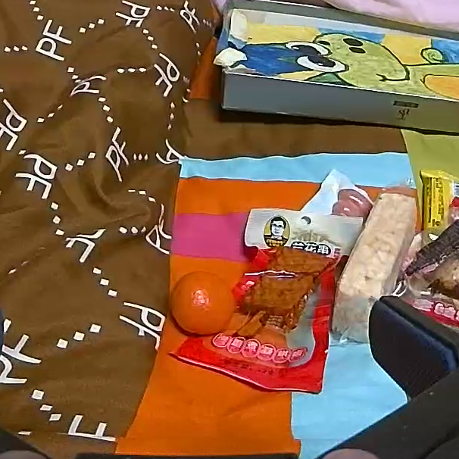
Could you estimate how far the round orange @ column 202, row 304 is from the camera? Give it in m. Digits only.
0.302

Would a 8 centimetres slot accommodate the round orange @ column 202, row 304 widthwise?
yes

